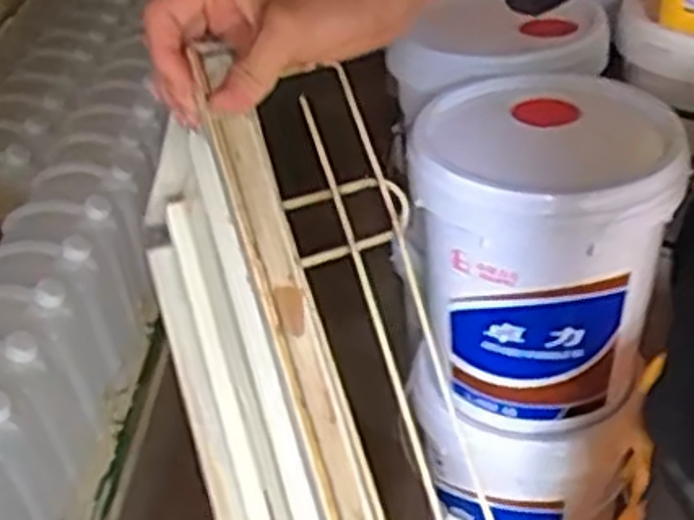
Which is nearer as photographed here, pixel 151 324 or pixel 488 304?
pixel 488 304

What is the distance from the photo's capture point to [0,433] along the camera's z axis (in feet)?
3.988

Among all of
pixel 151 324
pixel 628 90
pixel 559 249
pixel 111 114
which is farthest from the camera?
pixel 111 114

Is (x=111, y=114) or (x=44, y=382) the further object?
(x=111, y=114)

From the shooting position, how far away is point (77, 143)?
185.7cm

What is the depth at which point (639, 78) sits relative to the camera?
4.653 feet

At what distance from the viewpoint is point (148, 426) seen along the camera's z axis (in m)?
1.664

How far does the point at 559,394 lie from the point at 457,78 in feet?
1.429

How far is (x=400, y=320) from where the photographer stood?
162.7 centimetres

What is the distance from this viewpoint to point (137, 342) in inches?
66.55

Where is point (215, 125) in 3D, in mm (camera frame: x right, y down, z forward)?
(-66, -67, 471)

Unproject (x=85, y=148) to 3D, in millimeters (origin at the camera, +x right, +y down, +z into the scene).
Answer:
(-511, -217, 1839)

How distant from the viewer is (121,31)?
253.7cm

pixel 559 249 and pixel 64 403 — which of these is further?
pixel 64 403

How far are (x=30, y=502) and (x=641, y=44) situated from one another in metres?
1.085

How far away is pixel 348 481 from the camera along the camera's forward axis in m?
0.454

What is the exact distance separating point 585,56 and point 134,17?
163.8 cm

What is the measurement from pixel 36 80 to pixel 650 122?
60.86 inches

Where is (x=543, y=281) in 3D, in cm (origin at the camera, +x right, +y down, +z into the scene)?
(22.1, 2.5, 106.9)

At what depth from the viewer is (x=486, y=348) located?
1.142m

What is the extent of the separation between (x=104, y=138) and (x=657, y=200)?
117.8 cm

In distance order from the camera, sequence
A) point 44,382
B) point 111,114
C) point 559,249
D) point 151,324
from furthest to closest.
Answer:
1. point 111,114
2. point 151,324
3. point 44,382
4. point 559,249

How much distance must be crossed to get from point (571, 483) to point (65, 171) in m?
1.067
